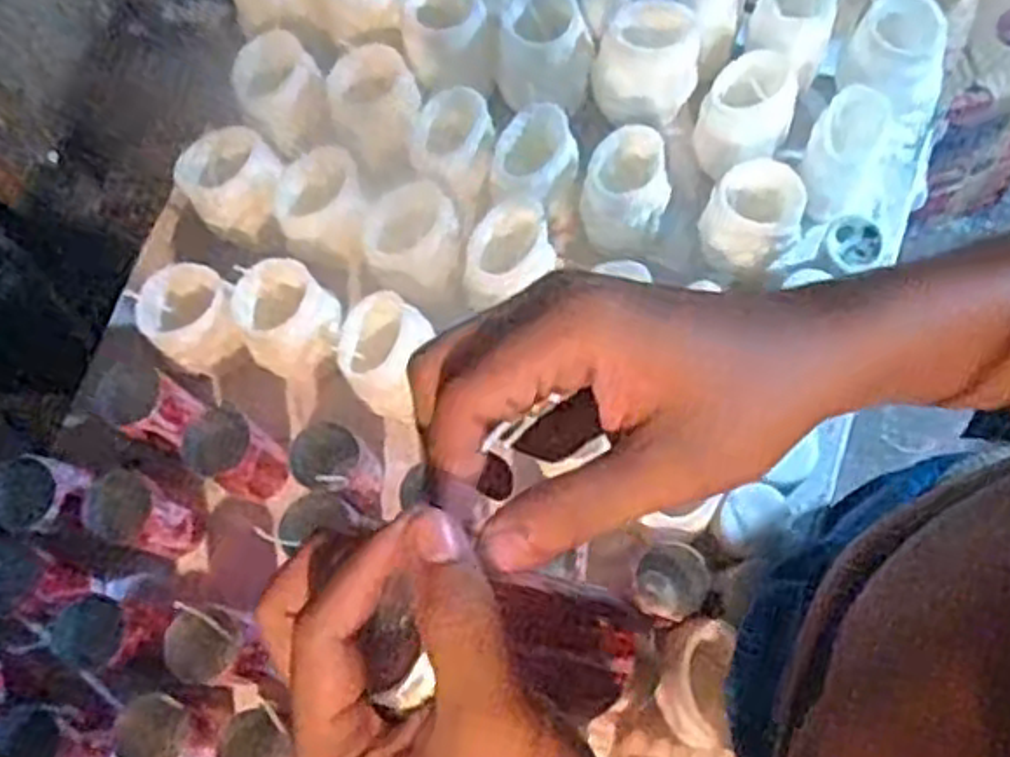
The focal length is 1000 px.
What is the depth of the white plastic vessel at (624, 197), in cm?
81.0
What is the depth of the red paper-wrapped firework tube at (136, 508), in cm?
74.2
